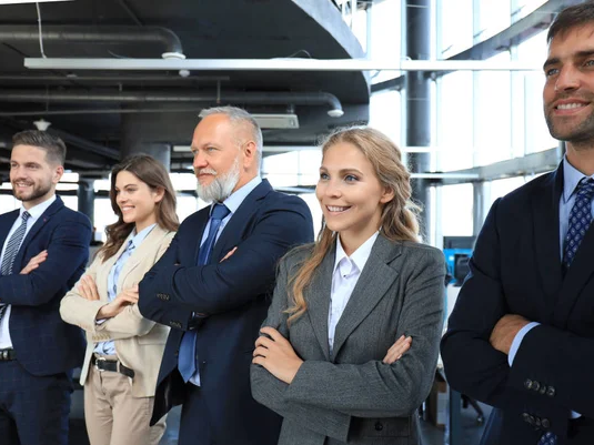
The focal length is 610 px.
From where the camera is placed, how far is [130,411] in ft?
8.12

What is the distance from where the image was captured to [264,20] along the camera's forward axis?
7494 mm

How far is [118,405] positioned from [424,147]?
7884 millimetres

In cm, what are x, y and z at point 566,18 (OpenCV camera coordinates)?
(58, -44, 130)

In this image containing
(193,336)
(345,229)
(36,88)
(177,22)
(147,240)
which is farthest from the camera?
(36,88)

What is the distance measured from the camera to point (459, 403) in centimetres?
416

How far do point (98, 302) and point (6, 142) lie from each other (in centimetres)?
1168

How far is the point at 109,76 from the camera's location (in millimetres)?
9415

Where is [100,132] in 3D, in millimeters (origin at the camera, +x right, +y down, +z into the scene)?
(-5050, -2312, 15688)

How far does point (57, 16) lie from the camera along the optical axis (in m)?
7.49

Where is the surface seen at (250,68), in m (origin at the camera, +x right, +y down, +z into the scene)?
(-0.45, -1.50, 5.89)

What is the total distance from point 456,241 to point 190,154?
32.2 feet

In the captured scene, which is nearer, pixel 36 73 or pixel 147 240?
pixel 147 240

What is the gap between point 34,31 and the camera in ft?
24.4

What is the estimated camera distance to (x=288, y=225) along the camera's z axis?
84.0 inches

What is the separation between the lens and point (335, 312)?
5.65 ft

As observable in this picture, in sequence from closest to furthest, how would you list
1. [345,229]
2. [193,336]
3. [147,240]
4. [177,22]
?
[345,229] → [193,336] → [147,240] → [177,22]

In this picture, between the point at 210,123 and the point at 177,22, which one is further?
the point at 177,22

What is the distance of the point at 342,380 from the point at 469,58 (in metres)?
6.40

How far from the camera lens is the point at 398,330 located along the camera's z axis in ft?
5.38

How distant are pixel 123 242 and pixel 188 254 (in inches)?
29.4

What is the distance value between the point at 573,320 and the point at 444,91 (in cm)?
806

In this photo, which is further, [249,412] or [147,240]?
[147,240]
